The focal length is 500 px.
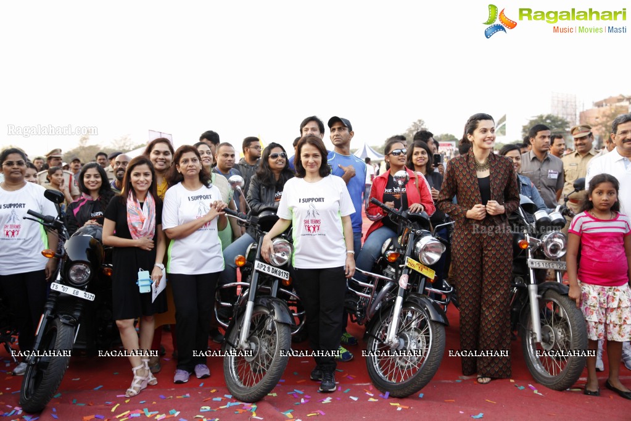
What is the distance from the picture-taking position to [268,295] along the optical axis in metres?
3.93

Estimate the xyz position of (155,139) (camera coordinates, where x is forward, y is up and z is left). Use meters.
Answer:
(4.65, 0.67, 1.50)

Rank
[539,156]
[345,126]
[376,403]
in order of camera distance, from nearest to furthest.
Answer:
[376,403]
[345,126]
[539,156]

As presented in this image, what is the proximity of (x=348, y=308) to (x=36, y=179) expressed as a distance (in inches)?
186

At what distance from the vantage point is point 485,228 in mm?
4051

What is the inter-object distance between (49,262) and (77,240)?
21.5 inches

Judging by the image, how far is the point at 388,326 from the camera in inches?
154

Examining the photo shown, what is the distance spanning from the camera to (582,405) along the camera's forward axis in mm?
3549

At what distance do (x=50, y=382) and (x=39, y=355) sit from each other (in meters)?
0.22

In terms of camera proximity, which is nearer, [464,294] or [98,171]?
[464,294]

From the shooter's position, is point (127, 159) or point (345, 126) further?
point (127, 159)

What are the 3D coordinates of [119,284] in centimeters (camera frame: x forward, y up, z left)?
(392, -58, 155)

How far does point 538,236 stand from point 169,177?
313cm

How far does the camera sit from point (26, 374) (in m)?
3.60

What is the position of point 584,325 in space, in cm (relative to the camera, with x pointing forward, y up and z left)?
(363, -84, -197)

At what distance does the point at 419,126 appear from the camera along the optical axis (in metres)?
52.5

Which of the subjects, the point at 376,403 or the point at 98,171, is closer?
the point at 376,403

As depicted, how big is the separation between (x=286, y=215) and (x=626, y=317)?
108 inches

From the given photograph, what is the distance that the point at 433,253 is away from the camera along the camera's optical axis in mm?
3893

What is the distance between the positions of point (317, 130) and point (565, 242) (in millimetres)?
2593

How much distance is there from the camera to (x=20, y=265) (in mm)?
4156

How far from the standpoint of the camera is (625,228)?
392cm

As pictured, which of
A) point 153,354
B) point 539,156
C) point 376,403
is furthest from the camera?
point 539,156
